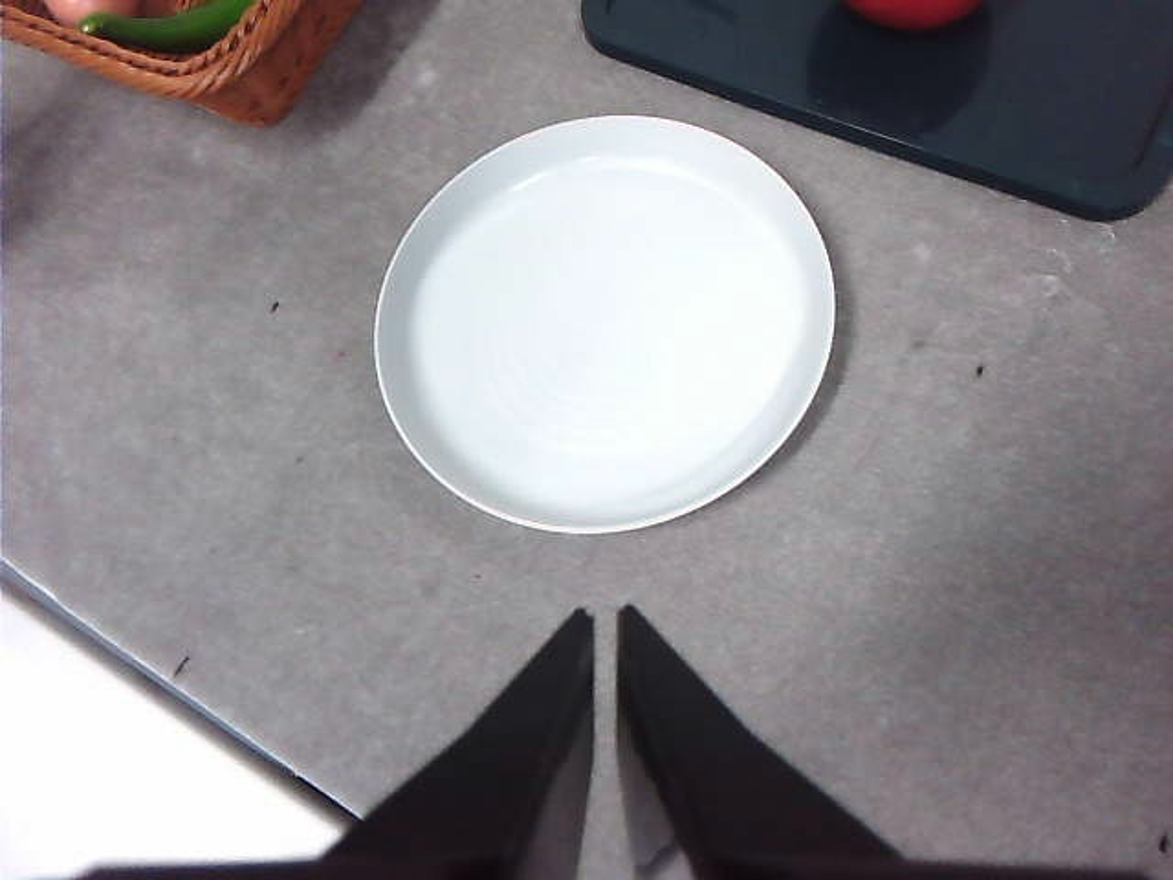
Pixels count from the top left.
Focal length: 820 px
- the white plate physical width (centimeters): 18.5
